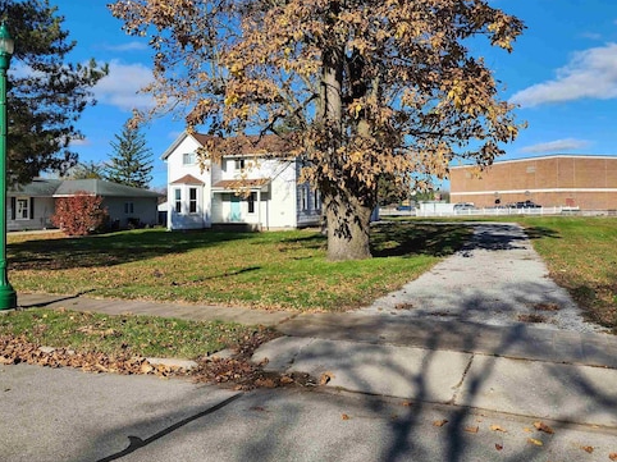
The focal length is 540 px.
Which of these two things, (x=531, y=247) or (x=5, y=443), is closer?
(x=5, y=443)

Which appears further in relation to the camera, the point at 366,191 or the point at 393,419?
the point at 366,191

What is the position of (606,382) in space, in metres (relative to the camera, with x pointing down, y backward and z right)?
(1.46, -5.41, 2.88)

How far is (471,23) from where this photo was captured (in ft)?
43.0

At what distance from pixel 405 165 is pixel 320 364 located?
6.60 m

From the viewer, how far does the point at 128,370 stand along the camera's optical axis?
6.18m

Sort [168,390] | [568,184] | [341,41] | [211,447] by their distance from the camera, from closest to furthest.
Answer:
1. [211,447]
2. [168,390]
3. [341,41]
4. [568,184]

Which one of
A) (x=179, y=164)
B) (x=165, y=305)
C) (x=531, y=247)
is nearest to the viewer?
(x=165, y=305)

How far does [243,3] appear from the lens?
1519 centimetres

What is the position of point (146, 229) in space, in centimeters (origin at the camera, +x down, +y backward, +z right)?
(-12, -4226, -1262)

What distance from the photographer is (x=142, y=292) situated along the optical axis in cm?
1080

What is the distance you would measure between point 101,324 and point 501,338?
5485 mm

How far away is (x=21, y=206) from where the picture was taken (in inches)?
1563

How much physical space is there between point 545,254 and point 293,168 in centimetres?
1886

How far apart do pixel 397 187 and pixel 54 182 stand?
1597 inches

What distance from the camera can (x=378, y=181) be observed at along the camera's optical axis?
14231mm

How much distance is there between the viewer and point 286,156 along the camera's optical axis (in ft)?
51.0

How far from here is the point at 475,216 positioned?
2356 inches

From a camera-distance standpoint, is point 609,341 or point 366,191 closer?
point 609,341

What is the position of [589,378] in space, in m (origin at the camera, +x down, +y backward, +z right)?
(1.45, -5.52, 2.78)

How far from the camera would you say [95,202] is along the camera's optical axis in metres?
36.4

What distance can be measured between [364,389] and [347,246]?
10.0 m

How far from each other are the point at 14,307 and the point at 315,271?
6.73m
